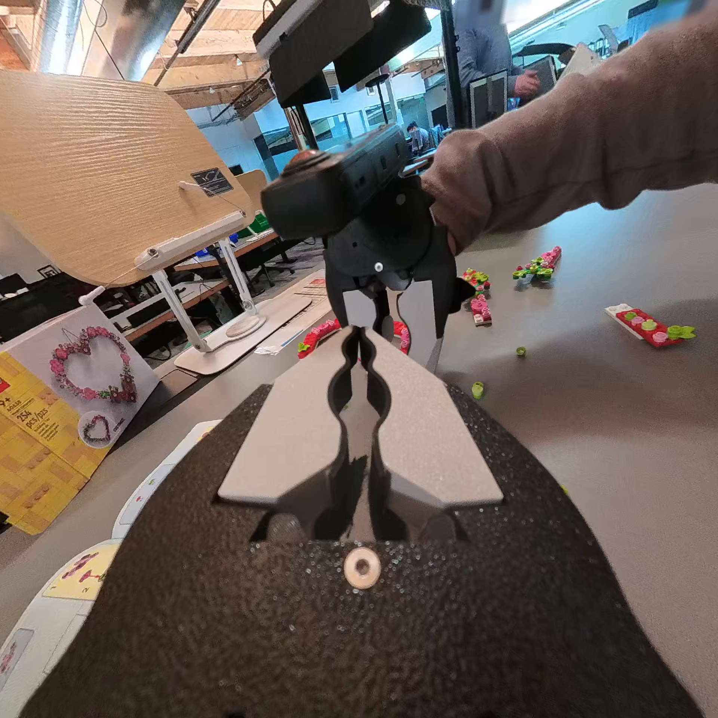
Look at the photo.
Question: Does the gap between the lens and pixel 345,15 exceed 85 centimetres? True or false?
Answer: False.

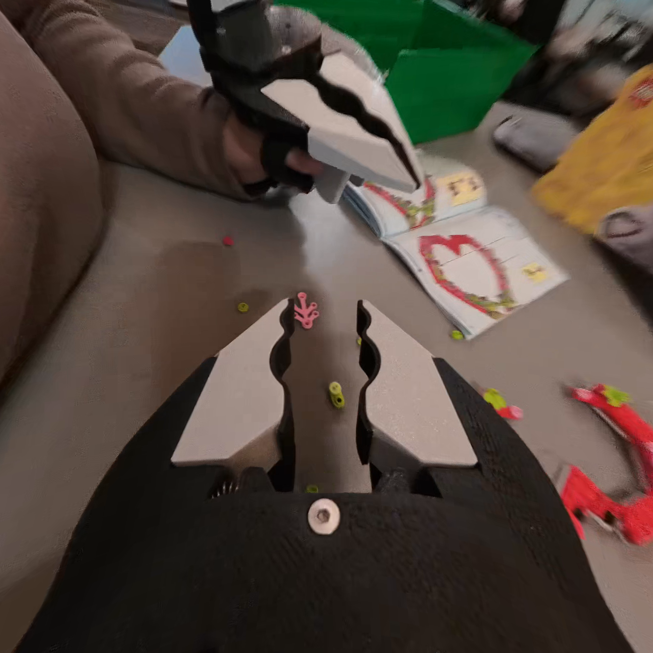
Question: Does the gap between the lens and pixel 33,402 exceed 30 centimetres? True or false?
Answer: False.

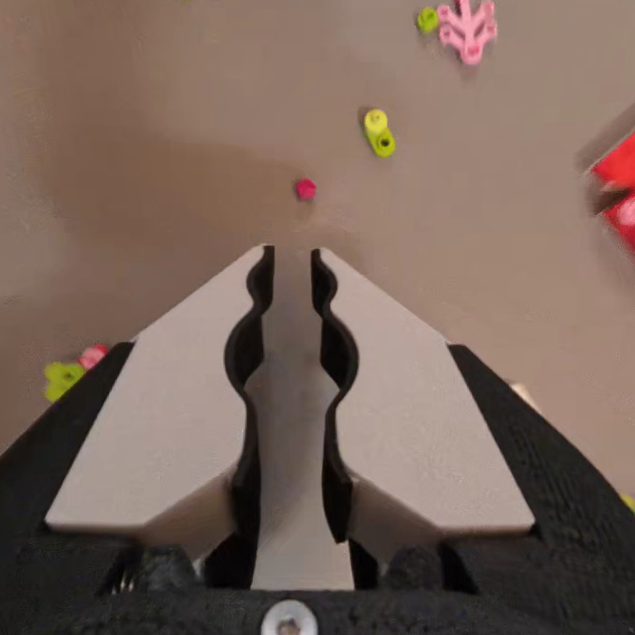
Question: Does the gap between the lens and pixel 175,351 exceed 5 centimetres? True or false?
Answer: True.

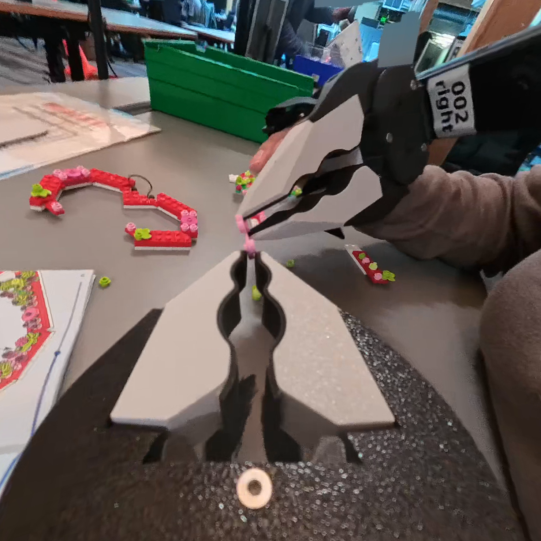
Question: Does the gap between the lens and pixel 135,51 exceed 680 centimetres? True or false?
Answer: False.

